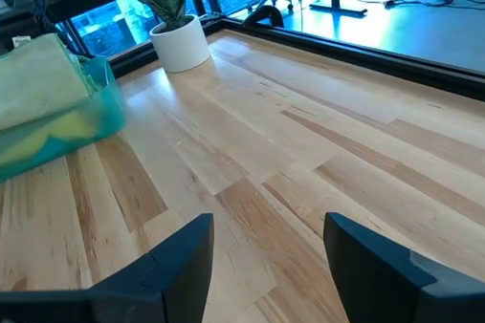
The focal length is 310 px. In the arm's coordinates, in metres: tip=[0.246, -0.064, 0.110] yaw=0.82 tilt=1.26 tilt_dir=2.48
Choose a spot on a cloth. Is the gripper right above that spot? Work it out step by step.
Cloth: at (12, 89)
Where the gripper would land: below the picture
Offset right in the picture ≈ -0.315 m
Offset up in the picture ≈ 0.295 m
Picture right, in the arm's axes = (cos(yaw), sin(yaw)) = (cos(0.82), sin(0.82)) = (0.682, 0.731)
Picture up, in the arm's axes = (-sin(yaw), cos(yaw)) = (-0.731, 0.682)
Move = offset right * picture right + offset up * picture up = -0.315 * (0.682, 0.731) + 0.295 * (-0.731, 0.682) = (-0.430, -0.029) m
New position = tip + move = (0.246, -0.064) + (-0.430, -0.029) = (-0.184, -0.093) m
Distance to move = sqrt((-0.430)^2 + (-0.029)^2) = 0.431 m
Lined up (within 0.02 m)? 0.431 >= 0.02, so no
